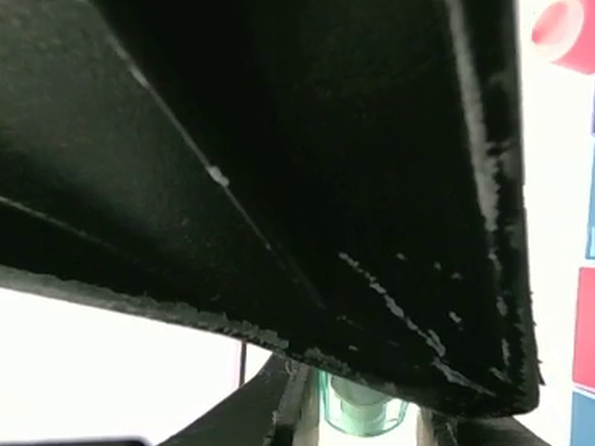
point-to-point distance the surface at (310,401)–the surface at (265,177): 50 mm
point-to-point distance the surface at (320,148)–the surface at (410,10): 15 mm
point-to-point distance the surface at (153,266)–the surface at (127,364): 510 mm
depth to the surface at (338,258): 68 mm
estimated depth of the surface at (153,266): 73 mm
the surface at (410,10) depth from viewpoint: 48 mm
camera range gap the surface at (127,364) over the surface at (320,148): 495 mm
